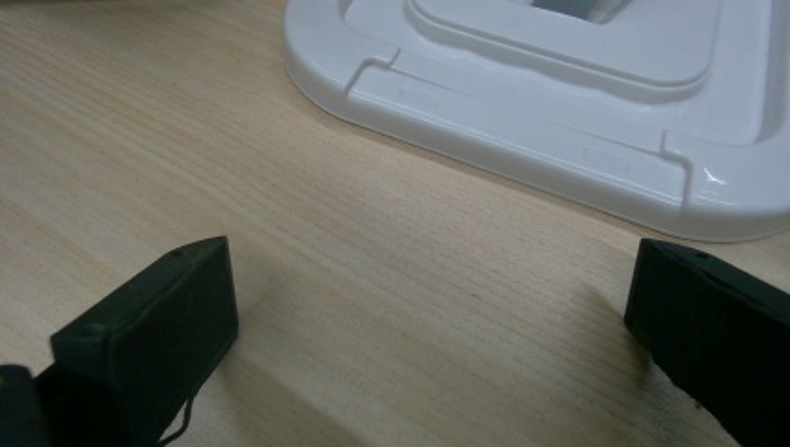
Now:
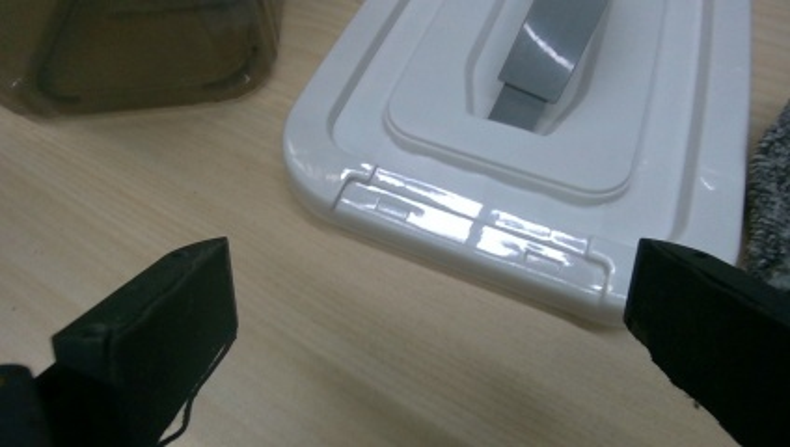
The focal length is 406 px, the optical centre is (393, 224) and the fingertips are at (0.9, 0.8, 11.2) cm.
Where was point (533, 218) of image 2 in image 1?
[592, 114]
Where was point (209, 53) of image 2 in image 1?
out of view
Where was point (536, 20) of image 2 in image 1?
out of view
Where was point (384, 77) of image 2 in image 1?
out of view
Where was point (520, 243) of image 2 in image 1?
[577, 140]
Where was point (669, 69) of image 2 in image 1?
out of view
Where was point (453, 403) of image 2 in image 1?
[498, 325]
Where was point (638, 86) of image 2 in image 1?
out of view
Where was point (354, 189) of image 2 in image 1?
[372, 75]
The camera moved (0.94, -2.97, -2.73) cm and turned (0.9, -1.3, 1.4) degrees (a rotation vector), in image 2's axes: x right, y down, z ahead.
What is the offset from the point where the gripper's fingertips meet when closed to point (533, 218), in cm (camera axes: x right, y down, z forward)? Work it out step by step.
Match in image 1: (592, 114)
Lens distortion: small
Without the rotation = (592, 114) rotated by (-0.9, 1.3, -1.4) degrees = (600, 115)
Parallax in y = 115 - 218 = -103 px
Pixels from centre = 115 - 224 = -109 px
Depth = (focal length * move down - pixels from centre * move ahead) / parallax = (406 * (-2.97) - (-109) * (-2.73)) / (-103) = (-1205.82 - 297.57) / (-103) = -1503.39 / (-103) = 14.6 cm
Right of the camera = (x - centre x) * depth / focal length = (533 - 393) * 14.6 / 406 = 5.0 cm
Down from the camera = (y - centre y) * depth / focal length = (218 - 224) * 14.6 / 406 = -0.2 cm
From the fingertips = (right, down, depth) - fingertips = (5.0, -0.2, 14.6) - (0.9, 0.8, 11.2) = (4.1, -1.0, 3.4) cm
Between the fingers? no
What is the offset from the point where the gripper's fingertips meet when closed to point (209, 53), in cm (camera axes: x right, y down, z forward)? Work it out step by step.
Match in image 1: out of view, so can't triangulate
Estimated depth ≈ 18.7 cm
Right of the camera ≈ -8.6 cm
Down from the camera ≈ -8.0 cm
From the fingertips = (right, down, depth) - fingertips = (-8.6, -8.0, 18.7) - (0.9, 0.8, 11.2) = (-9.5, -8.8, 7.5) cm
Between the fingers? no
